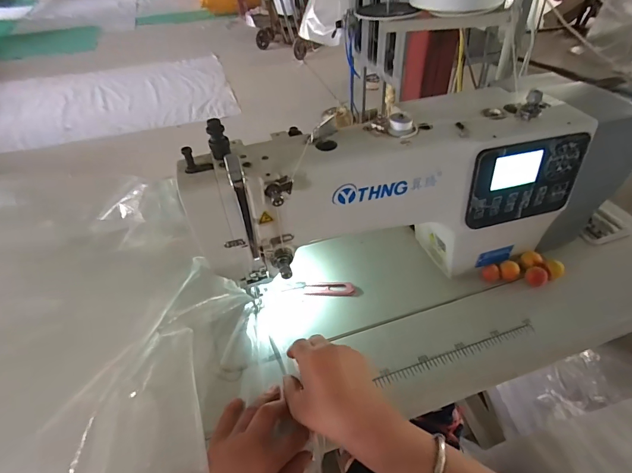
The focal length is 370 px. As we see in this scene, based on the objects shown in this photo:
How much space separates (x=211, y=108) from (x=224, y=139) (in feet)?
7.353

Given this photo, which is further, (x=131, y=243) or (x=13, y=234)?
(x=131, y=243)

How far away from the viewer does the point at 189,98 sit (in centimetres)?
253.5

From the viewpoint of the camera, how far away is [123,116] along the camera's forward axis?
254.2 cm

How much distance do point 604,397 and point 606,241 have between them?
44.5 centimetres

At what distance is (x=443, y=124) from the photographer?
1.350 ft

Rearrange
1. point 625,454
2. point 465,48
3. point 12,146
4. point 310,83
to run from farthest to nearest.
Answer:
1. point 310,83
2. point 12,146
3. point 465,48
4. point 625,454

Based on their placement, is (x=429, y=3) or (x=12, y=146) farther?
(x=12, y=146)

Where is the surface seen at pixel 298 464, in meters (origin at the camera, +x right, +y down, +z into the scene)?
(-0.017, 0.232, 0.374)

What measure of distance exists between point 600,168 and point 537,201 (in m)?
0.145

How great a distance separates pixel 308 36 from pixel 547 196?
232.4cm

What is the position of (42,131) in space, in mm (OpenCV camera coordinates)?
(-1638, -632, 2343)

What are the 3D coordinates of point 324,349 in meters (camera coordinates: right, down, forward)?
(0.009, 0.116, 0.379)

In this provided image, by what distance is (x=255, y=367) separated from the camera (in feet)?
1.449

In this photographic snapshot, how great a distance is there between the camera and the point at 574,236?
0.567 metres

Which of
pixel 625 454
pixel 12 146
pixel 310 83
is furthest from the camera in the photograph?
pixel 310 83

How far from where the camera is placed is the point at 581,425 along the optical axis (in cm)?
63.6

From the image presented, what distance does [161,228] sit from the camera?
0.526m

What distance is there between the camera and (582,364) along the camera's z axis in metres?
0.834

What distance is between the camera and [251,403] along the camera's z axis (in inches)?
15.99

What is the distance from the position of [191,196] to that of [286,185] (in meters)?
0.088

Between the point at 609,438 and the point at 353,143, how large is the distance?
688mm

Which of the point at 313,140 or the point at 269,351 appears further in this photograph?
the point at 269,351
